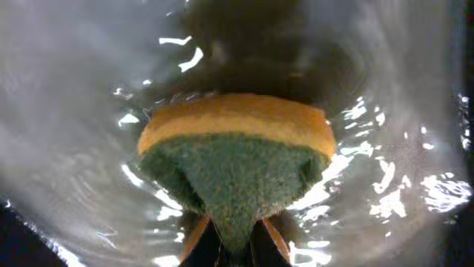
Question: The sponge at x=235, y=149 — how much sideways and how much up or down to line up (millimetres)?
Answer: 1 mm to the right, 37 mm up

